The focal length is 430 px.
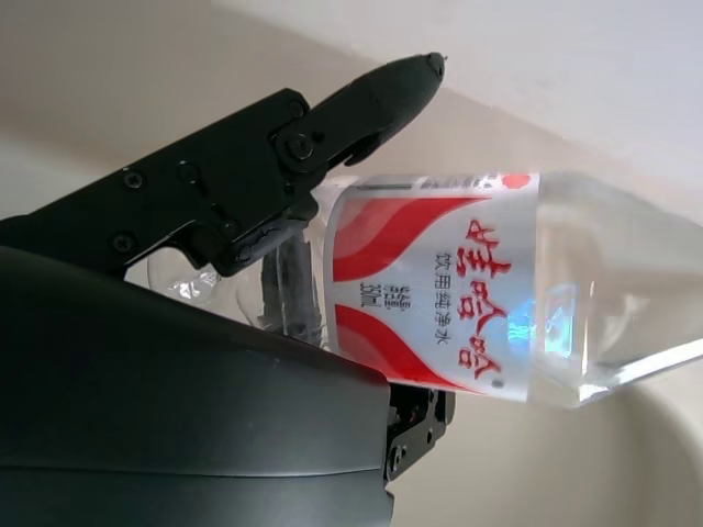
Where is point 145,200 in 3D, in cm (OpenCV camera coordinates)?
(-3.6, -1.1, 7.2)

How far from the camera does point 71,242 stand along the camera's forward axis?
6.6cm

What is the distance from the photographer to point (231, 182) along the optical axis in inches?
3.09

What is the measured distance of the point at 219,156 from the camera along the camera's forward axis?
3.07 inches

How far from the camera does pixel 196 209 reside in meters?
0.075

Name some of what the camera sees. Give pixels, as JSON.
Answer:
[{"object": "label", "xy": [439, 281]}]

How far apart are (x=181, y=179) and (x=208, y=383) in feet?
0.117

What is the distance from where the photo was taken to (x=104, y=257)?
6.8 centimetres

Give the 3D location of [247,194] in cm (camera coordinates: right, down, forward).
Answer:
(-2.1, -1.3, 8.0)

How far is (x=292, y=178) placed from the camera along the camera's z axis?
0.279ft

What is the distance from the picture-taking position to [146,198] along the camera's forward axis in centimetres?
7.2

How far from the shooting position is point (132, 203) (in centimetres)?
7.1
